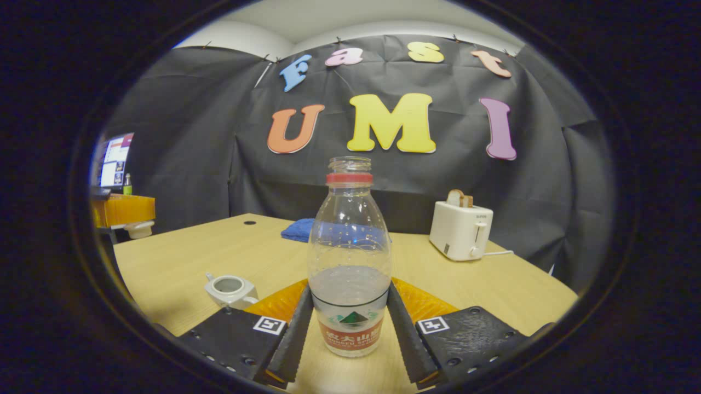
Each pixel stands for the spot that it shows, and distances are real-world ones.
distance from the point at (346, 252) to the point at (270, 142) is roughly 37.7 inches
distance from the table at (219, 246) to the point at (459, 311) is roughly 21.4 inches
distance from the point at (213, 191) to the point at (356, 166) is roughly 46.1 inches
distance from the point at (500, 184) to the point at (483, 289) is roughly 18.5 inches
Between the table at (219, 246) and the point at (270, 142), the one more in the foreground is the table at (219, 246).
Comparing how far the point at (356, 166) and the point at (213, 191) are from the camera, the farther is the point at (213, 191).
The point at (500, 184) sits 18.9 inches from the camera.
The point at (483, 289) lies at roughly 9.3 inches from the camera.
